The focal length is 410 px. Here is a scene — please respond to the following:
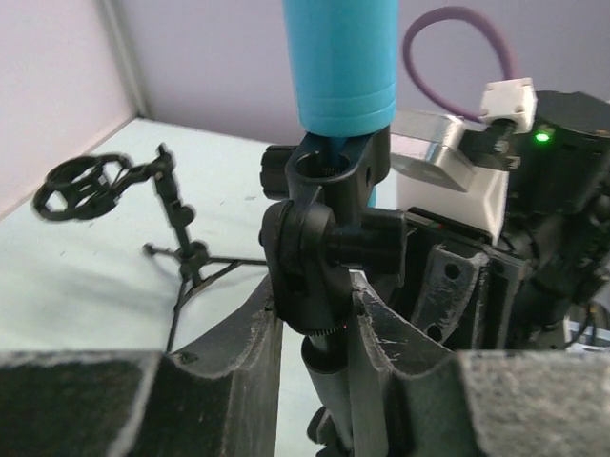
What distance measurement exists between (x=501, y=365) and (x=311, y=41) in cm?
10.4

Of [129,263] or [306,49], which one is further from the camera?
[129,263]

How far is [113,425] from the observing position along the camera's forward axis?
0.104 ft

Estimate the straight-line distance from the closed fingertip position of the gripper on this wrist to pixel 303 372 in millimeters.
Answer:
325

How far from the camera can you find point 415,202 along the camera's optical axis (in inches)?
8.65

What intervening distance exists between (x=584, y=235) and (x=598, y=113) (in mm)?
98

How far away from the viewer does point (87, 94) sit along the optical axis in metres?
0.772

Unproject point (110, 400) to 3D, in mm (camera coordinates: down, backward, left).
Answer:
(13, -32, 15)

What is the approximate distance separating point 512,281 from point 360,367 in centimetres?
12.9

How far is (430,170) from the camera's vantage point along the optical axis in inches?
7.15

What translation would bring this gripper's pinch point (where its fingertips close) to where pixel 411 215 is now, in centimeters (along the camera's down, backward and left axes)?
(-2.6, -7.2, -5.3)

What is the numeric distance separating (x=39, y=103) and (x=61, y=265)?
30.0cm

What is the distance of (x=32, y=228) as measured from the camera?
62.1cm

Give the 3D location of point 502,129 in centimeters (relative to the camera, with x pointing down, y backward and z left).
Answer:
(-4.2, -17.1, -8.4)

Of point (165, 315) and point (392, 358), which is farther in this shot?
point (165, 315)

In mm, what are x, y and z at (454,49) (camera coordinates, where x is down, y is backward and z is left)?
(-270, -606, -226)

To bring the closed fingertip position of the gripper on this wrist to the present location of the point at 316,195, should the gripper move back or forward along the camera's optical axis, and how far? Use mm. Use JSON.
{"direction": "back", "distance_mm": 42}

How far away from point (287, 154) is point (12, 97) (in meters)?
0.700

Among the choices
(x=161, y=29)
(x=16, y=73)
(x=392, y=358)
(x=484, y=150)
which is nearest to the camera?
(x=392, y=358)

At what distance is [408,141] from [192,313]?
396mm

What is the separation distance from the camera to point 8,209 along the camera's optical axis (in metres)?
0.672

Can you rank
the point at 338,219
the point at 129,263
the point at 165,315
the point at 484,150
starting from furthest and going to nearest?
the point at 129,263, the point at 165,315, the point at 484,150, the point at 338,219

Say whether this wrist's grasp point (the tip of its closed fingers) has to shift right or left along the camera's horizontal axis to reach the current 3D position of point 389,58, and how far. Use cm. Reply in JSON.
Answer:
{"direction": "right", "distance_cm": 1.9}

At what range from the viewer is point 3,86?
24.60 inches

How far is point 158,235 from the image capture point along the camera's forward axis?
0.603m

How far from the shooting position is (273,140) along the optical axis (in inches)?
33.04

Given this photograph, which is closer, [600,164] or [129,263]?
[600,164]
